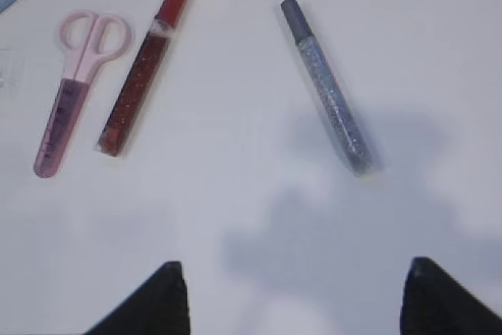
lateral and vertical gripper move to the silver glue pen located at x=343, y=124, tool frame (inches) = right by 1.4, down by 1.1
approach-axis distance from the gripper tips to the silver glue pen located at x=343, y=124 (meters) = 0.190
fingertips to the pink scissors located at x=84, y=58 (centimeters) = 28.6
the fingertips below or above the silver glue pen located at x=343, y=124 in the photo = below
